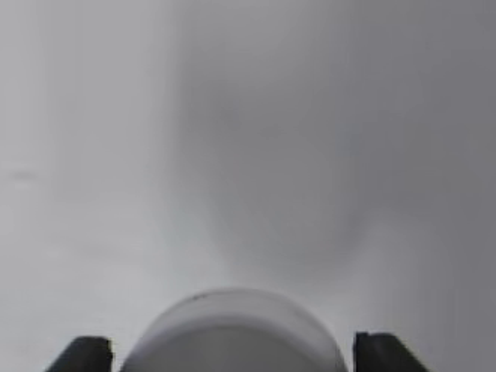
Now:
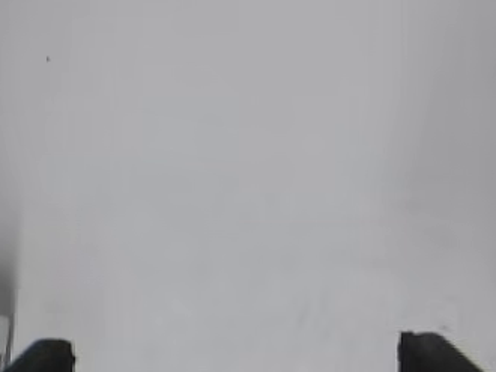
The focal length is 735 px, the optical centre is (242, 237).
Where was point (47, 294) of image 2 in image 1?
out of view
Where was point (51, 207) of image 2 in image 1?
out of view
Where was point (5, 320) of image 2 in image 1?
out of view
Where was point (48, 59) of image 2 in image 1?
out of view
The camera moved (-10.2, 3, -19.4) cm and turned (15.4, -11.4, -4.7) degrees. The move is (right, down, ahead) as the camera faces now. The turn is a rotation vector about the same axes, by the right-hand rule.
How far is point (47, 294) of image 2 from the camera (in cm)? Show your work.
Match in image 1: out of view, so can't triangulate
Depth by eye ≈ 44.0 cm
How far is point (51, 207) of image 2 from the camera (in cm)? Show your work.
Match in image 1: out of view, so can't triangulate
Depth by eye ≈ 44.2 cm
